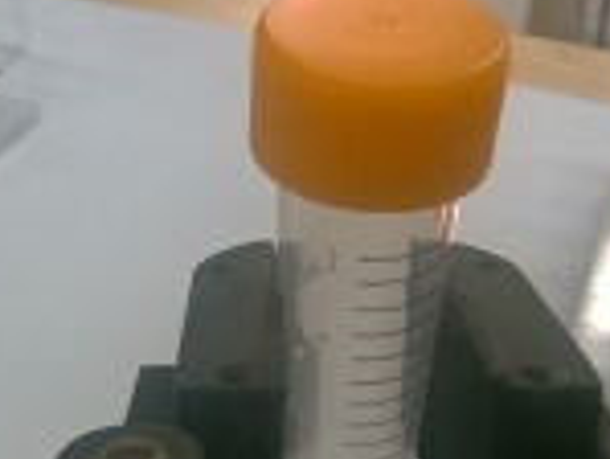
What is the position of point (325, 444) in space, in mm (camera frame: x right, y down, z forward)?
(2, 21, 86)

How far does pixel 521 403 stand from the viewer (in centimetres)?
7.6

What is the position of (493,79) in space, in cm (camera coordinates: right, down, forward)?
(1.3, -1.0, 6.5)

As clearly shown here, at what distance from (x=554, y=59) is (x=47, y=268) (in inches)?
12.10

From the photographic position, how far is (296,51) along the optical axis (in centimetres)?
6.3

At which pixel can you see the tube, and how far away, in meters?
[362,346], 0.082 meters

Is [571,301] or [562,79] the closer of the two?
[571,301]

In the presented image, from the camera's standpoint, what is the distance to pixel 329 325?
0.081 metres

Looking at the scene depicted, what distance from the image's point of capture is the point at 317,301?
0.080m

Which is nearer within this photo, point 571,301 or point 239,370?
point 239,370

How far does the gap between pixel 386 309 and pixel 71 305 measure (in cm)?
23.4

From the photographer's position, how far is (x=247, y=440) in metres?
0.077

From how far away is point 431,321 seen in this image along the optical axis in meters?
0.084

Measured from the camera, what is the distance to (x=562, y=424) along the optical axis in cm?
7.6

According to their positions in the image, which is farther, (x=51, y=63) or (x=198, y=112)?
(x=51, y=63)

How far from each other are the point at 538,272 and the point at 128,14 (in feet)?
0.901

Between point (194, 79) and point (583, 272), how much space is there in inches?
8.05

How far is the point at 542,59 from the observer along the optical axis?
493 mm
